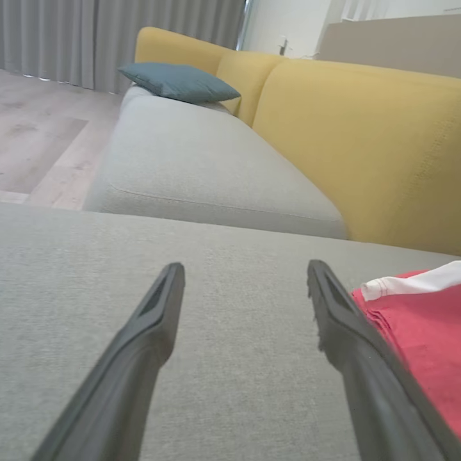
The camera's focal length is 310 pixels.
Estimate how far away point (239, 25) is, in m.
3.179
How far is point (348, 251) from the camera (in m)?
0.461
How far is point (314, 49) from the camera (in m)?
1.685
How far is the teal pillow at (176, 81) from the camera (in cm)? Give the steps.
True span ~ 64.3 cm
Endpoints: (119, 70), (239, 94)
Apparent span = sqrt((239 - 119)**2 + (94 - 70)**2) = 122 px
Distance from the camera = focal length * true span / apparent span = 310 * 64.3 / 122 = 163.4 cm
